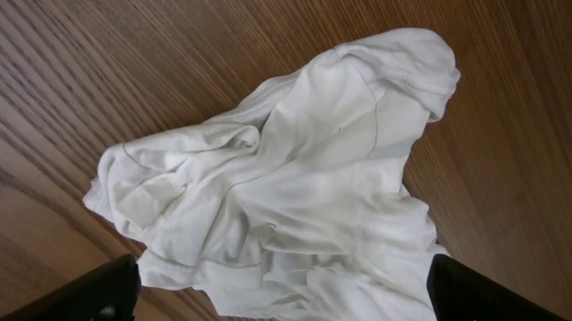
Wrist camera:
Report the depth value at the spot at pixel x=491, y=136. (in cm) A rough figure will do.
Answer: 26 centimeters
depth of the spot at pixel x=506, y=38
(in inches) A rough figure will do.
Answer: 9 inches
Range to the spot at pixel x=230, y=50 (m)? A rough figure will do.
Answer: 0.20 meters
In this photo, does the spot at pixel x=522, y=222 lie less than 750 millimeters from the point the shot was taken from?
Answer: yes
